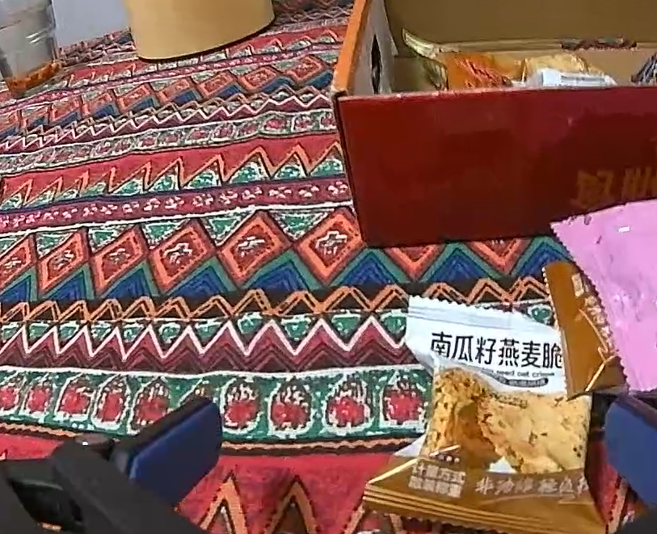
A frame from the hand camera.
Which lies at the greater depth: the point at <476, 519> or the point at <345, 372>?
=> point at <345, 372>
Along the optical axis, what's the offset from the point at <282, 409> to the point at <541, 12>, in inches?
=> 7.2
Depth of the point at <115, 44> from the viewer, in inches?
=> 23.8
Please give distance of the point at <115, 44> from the point at <441, 503>. Measure in inches.
=> 24.2
How far do you reckon the point at <345, 372> is from the point at <35, 383>, in inches?
=> 5.1
Find the depth of the point at <441, 503>. Measure in inches.
=> 5.6
